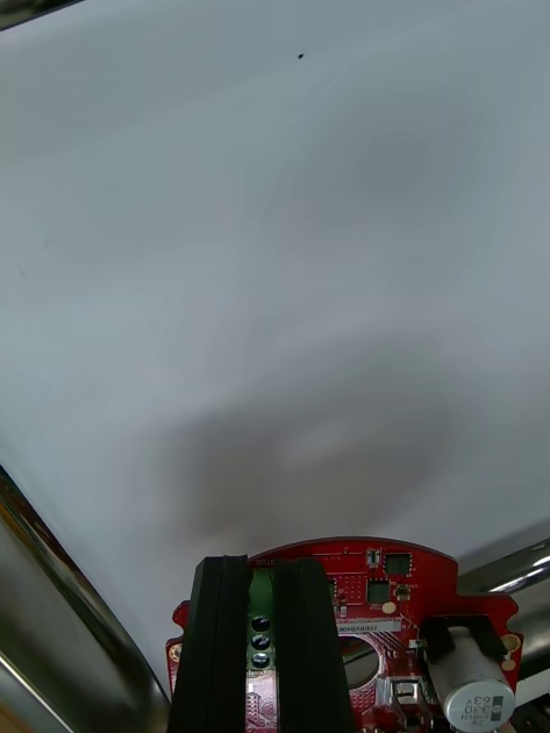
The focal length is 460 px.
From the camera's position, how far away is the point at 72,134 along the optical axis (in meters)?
0.100

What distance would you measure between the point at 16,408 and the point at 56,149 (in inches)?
2.64

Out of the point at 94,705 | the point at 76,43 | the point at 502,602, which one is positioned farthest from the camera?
the point at 94,705

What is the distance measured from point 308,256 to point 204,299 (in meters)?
0.030

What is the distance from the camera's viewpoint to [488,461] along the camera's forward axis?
0.163 metres

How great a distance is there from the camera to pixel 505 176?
4.90 inches

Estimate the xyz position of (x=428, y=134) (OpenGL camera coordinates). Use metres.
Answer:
(0.039, 0.060, -0.116)

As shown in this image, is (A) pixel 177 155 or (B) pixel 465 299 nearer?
(A) pixel 177 155

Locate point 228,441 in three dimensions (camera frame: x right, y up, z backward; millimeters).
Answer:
(-14, -23, -138)

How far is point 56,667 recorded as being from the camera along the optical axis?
136 millimetres

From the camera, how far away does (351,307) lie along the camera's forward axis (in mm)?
130

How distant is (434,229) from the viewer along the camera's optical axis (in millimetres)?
126

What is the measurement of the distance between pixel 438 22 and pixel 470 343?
0.086m

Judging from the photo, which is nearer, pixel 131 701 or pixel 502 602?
pixel 502 602

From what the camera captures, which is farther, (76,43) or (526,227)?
(526,227)

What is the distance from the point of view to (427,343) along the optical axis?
5.48 inches

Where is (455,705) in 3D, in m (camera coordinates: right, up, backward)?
(0.042, -0.078, -0.107)

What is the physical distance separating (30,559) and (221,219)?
0.114 metres

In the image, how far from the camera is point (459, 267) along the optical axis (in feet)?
0.433

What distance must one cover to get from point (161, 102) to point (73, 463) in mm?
98

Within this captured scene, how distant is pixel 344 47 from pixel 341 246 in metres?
0.046

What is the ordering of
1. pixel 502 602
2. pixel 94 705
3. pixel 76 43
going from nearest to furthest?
pixel 76 43
pixel 502 602
pixel 94 705

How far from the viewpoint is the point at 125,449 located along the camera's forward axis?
0.434 feet
